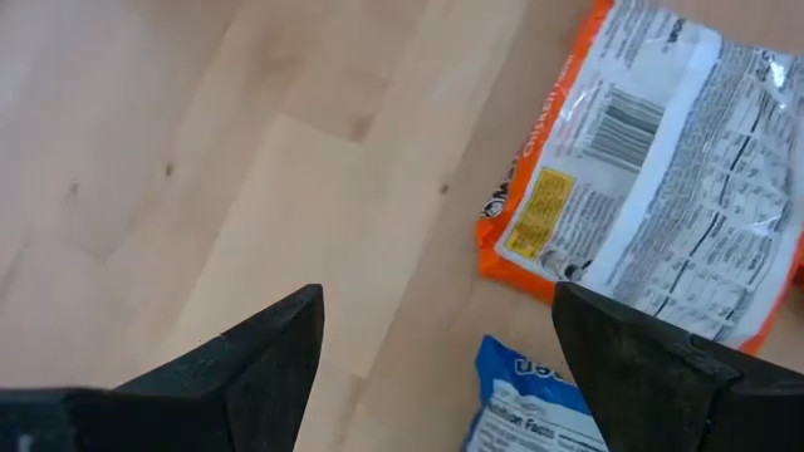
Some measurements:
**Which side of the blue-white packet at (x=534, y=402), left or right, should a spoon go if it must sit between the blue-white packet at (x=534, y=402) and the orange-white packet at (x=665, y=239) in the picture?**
right

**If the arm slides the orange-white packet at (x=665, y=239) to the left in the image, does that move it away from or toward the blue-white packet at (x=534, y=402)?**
toward

